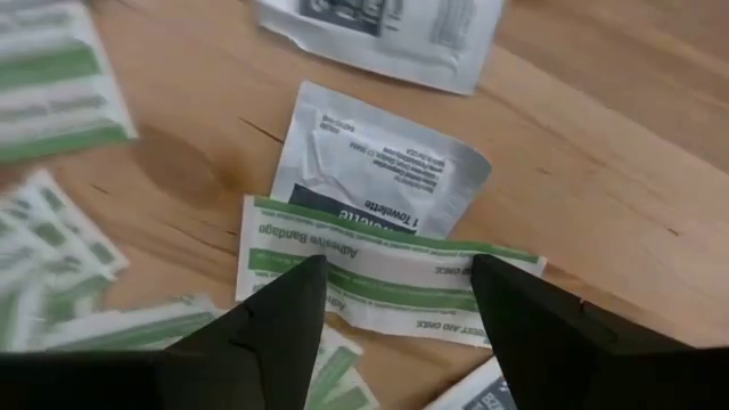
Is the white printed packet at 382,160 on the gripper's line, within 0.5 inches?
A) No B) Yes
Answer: A
